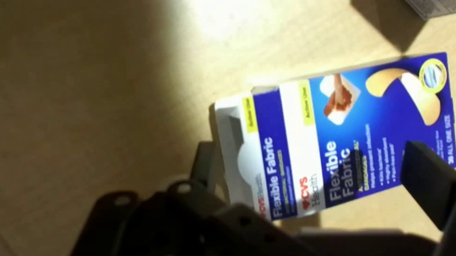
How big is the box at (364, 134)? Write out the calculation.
Real size: about 13.7 cm
Edges: (224, 163), (454, 116)
Apparent size = sqrt((454 - 224)^2 + (163 - 116)^2) = 235 px
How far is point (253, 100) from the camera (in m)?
0.166
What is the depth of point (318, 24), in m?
0.207
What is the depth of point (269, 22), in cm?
19.8
